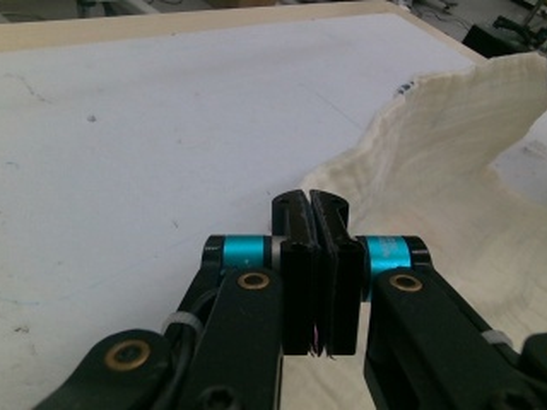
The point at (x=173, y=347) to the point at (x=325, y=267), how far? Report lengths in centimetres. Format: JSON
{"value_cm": 3.7}
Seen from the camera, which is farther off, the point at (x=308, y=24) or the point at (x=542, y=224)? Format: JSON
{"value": "point at (x=308, y=24)"}
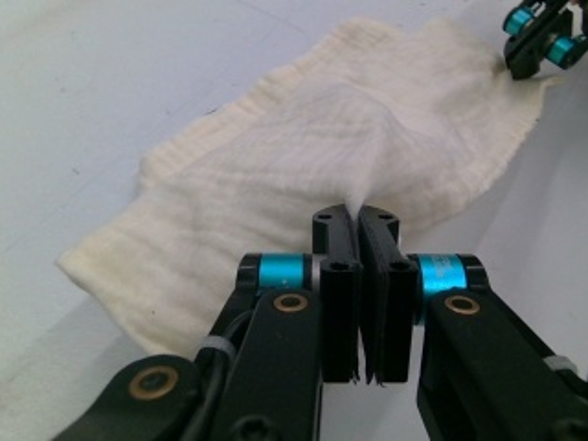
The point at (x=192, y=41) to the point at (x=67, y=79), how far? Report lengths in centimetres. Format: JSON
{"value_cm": 8.9}
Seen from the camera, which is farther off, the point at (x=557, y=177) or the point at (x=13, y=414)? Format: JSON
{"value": "point at (x=557, y=177)"}
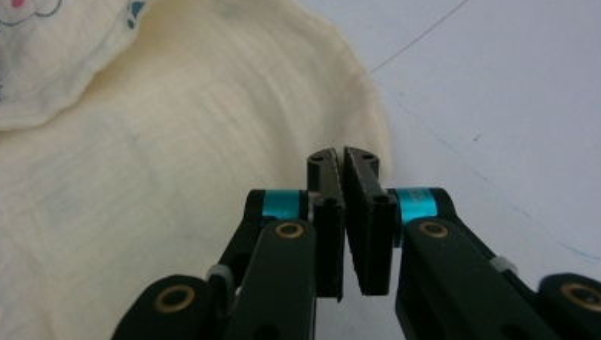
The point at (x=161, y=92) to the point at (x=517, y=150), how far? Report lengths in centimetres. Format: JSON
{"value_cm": 16.1}
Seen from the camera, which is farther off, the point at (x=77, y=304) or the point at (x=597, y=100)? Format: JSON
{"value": "point at (x=597, y=100)"}
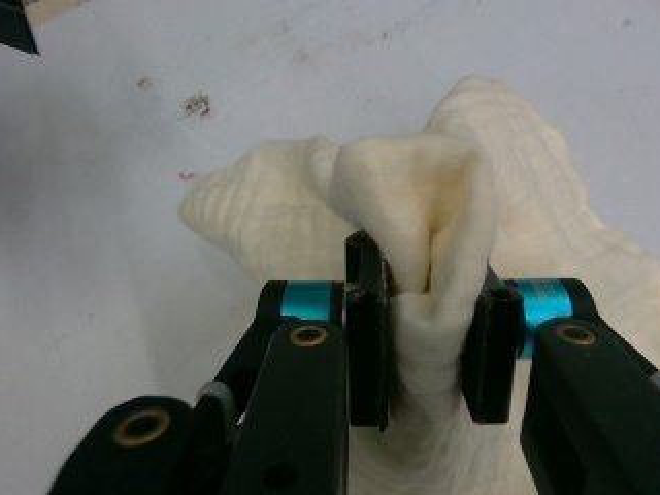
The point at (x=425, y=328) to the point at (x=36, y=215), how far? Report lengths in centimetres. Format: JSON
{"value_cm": 26.6}
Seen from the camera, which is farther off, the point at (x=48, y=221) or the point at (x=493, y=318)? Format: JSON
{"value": "point at (x=48, y=221)"}
